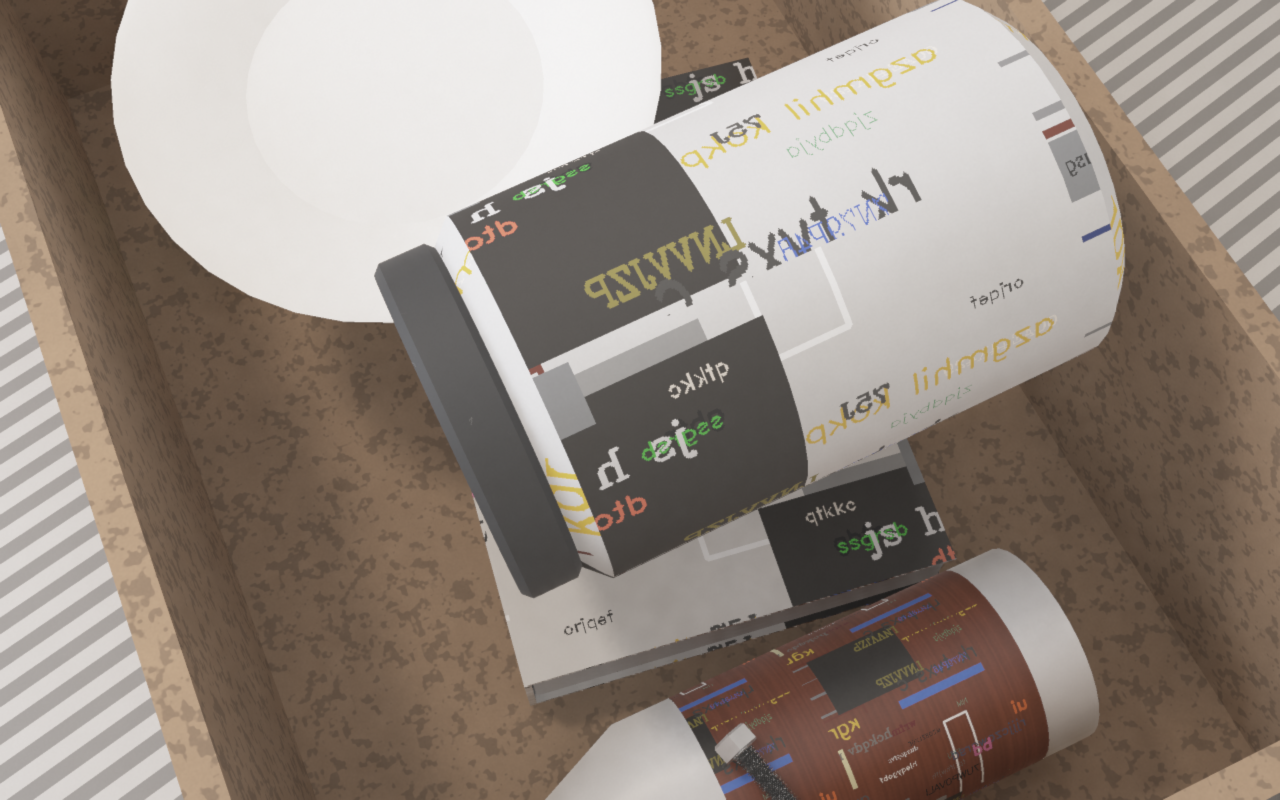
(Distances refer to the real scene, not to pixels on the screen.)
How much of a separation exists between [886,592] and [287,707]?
0.578ft

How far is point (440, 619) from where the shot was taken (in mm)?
424

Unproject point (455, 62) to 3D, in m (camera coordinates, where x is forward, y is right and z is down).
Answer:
(0.409, -0.052, -0.095)

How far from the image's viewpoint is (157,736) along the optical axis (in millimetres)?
412

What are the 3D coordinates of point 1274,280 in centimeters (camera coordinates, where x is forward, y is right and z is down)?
(47.4, 20.8, -3.9)

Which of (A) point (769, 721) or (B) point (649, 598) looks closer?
(A) point (769, 721)

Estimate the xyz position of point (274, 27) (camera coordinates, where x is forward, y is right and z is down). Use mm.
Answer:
(411, -104, -106)

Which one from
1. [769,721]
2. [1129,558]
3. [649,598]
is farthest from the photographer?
[1129,558]

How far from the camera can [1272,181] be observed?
0.490m

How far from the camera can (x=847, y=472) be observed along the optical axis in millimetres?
418

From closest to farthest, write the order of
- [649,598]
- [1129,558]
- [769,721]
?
[769,721] → [649,598] → [1129,558]

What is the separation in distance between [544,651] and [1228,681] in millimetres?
190

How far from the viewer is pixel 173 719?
0.965 feet

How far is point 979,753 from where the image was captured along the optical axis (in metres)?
0.361

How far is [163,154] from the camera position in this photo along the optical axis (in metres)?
0.388

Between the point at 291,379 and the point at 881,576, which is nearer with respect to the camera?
the point at 881,576

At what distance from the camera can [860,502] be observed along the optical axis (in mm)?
414

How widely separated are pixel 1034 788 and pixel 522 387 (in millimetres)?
208

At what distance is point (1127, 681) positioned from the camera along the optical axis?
0.414m

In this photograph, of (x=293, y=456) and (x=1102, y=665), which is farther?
(x=293, y=456)

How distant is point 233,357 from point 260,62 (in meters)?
0.100

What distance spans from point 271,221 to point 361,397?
0.269ft

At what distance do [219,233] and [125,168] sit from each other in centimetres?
13.2
